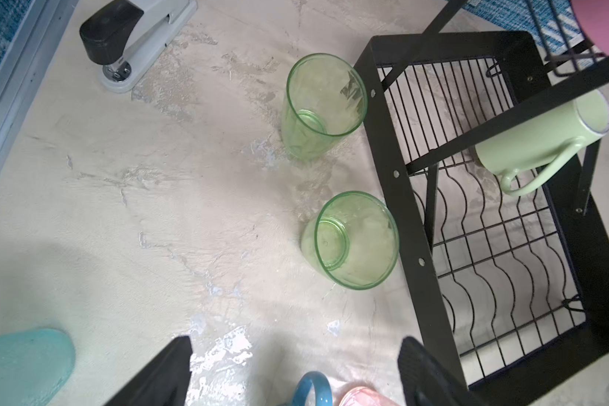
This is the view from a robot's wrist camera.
### To push the stapler at (129, 31) off the farther of the photo's left and right edges, which side of it do I poke, left or right?
Left

### Were the stapler at (129, 31) dragged directly away from the gripper, would it drift left or right in this view?
Left

### Treating the image as a 2D array with row 0 at the bottom, is the pale-green mug at (545, 140) in a higher-numbered row than the stapler at (129, 31)?
No

